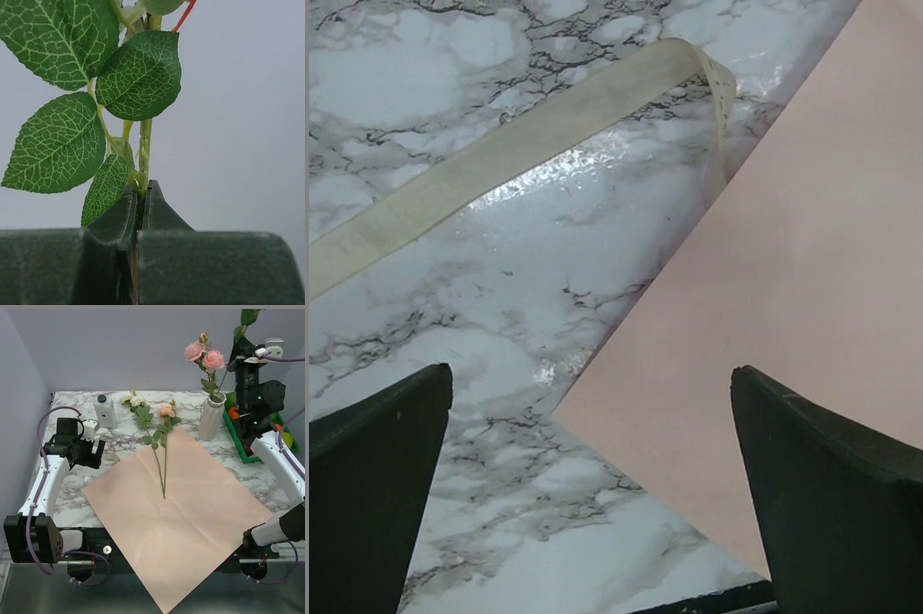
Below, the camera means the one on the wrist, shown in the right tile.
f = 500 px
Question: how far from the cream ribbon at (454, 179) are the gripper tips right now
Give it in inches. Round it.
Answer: 6in

